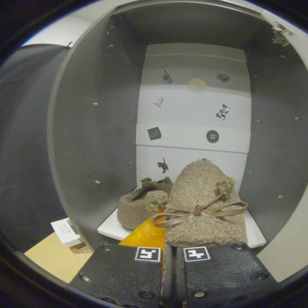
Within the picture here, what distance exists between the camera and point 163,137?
0.418 metres

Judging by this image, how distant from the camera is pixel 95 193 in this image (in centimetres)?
25.2

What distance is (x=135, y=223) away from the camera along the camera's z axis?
0.219 meters

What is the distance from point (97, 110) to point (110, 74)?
0.343ft

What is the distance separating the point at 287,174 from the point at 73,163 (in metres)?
0.358

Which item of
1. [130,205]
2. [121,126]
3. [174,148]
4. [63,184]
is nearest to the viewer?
[63,184]

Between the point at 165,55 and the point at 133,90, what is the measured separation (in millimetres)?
207

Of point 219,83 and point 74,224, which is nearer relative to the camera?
point 74,224

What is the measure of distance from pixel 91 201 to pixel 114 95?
26.0 cm

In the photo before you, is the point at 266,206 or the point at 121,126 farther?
the point at 121,126

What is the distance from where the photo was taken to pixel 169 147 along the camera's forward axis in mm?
419

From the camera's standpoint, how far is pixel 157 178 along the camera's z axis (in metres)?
0.446

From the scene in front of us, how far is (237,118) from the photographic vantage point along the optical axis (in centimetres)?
34.9

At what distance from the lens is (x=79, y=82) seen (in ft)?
0.578

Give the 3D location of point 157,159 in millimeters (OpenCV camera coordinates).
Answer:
(11, 19, 434)

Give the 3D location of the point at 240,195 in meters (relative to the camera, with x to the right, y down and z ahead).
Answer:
(0.268, 0.149, 0.363)

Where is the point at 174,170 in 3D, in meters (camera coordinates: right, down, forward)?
(0.062, 0.060, 0.426)

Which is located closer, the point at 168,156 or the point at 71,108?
the point at 71,108

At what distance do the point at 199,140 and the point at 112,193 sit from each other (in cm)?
29.0

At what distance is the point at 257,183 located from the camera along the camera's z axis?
266 mm

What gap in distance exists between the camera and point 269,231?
16.1cm

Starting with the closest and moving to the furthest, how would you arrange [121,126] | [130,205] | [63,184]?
[63,184] < [130,205] < [121,126]

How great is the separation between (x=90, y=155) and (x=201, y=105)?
0.332 metres
